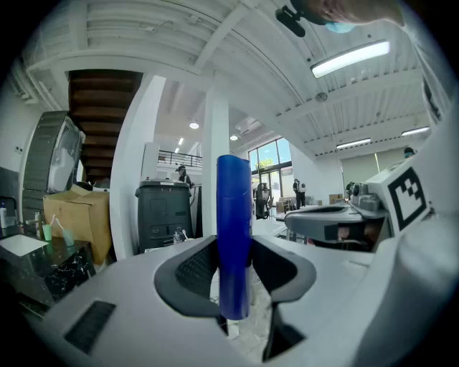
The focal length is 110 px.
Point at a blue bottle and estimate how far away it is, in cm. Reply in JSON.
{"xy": [234, 237], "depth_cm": 8.4}
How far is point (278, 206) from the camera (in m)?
5.020
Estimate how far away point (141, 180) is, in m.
1.580
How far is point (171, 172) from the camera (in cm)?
501.5
